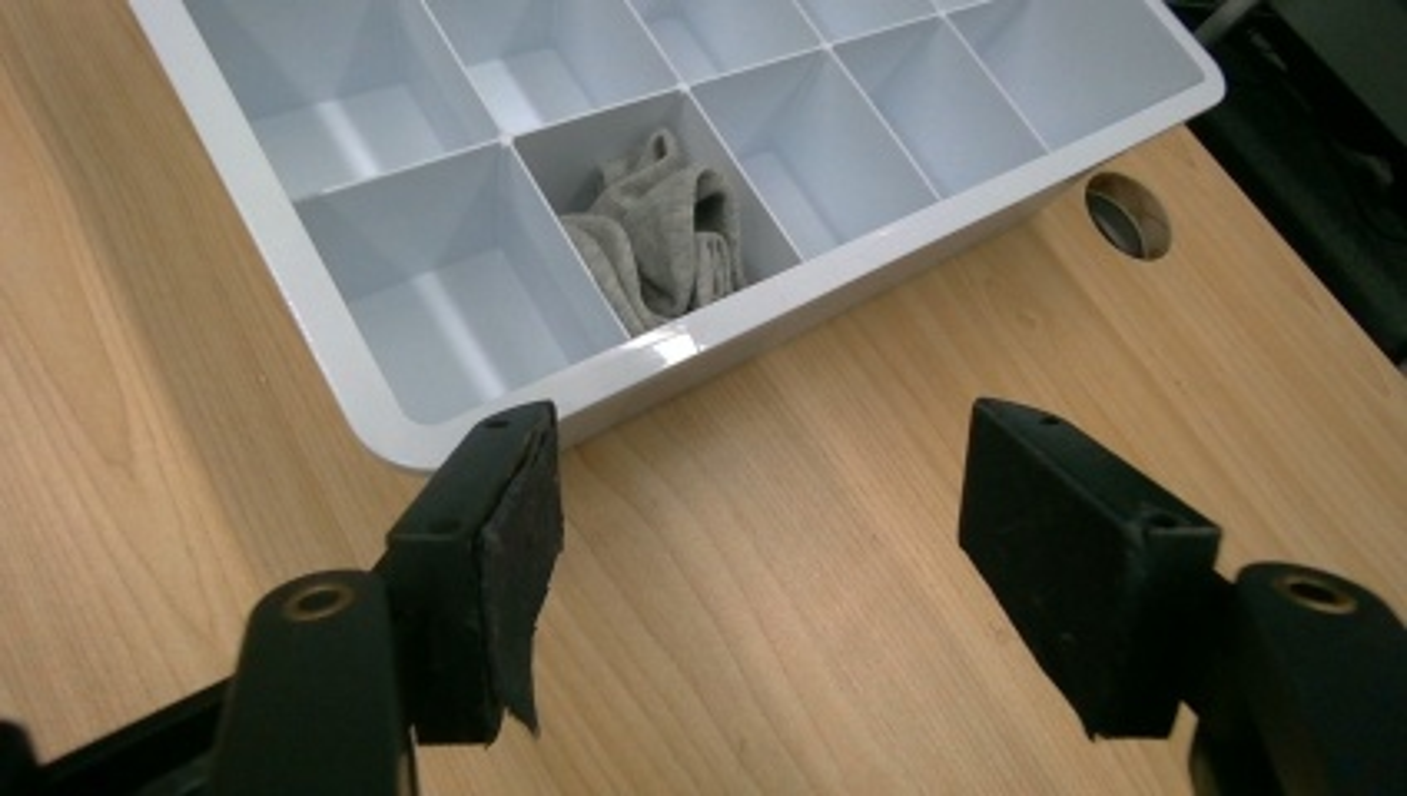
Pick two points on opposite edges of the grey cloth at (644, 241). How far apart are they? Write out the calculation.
Physical size ≈ 4.4 cm
Endpoints: (592, 273), (728, 191)
Apparent size = sqrt((728 - 592)^2 + (273 - 191)^2) = 159 px
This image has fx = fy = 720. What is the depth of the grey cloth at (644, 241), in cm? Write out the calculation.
Depth = focal length * physical size / apparent size = 720 * 4.4 / 159 = 19.9 cm
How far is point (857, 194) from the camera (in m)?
0.261
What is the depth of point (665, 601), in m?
0.219
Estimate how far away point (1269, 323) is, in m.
0.343
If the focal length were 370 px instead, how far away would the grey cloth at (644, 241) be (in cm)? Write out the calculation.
Depth = focal length * physical size / apparent size = 370 * 4.4 / 159 = 10.2 cm
